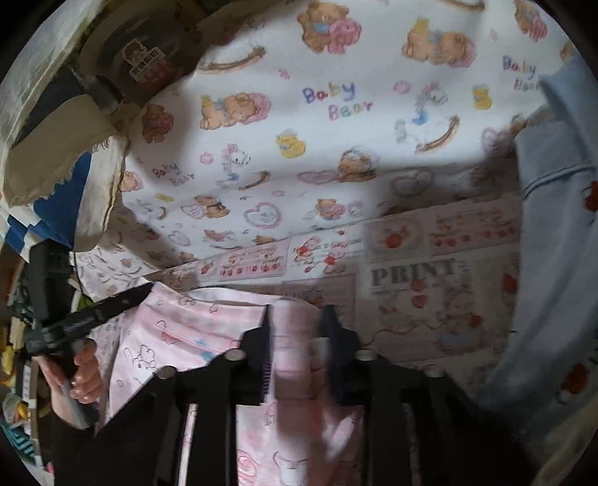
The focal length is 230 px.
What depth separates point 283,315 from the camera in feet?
0.400

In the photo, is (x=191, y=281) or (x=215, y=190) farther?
(x=191, y=281)

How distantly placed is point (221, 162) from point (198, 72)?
0.066 m

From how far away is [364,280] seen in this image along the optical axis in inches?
5.34

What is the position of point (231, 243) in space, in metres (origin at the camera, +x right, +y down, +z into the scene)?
(-0.072, -0.009, 0.239)

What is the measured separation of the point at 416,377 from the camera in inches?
2.60

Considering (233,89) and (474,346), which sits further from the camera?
(233,89)

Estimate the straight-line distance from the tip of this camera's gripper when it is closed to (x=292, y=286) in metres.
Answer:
0.032

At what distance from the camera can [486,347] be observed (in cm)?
8.0

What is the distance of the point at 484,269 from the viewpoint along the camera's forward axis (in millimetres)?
100

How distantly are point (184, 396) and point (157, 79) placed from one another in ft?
0.660

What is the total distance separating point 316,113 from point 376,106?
35mm

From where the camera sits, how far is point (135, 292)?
19.1 cm

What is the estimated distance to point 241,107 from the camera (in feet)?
0.372

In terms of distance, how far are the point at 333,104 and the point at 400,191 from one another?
7.7 cm

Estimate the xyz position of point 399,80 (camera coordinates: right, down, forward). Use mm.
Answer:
(54, -92, 89)

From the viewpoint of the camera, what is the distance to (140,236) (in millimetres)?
260

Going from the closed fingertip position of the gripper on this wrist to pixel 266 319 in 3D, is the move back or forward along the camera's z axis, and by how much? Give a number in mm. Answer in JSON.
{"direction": "back", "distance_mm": 19}

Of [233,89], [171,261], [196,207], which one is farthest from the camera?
[171,261]

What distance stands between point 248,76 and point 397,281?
5.73 inches

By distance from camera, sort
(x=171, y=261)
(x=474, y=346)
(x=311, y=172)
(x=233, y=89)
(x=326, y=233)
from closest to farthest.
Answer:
1. (x=474, y=346)
2. (x=233, y=89)
3. (x=311, y=172)
4. (x=326, y=233)
5. (x=171, y=261)

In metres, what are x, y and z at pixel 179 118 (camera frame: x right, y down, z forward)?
(-0.080, -0.089, 0.118)

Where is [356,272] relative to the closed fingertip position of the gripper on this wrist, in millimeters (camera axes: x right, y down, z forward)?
(35, -24, 12)

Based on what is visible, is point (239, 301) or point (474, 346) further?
point (239, 301)

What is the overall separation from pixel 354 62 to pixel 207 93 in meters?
0.085

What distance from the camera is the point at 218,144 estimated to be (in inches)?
5.22

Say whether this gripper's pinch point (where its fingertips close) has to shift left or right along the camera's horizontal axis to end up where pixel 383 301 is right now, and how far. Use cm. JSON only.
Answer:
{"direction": "right", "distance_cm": 4.7}
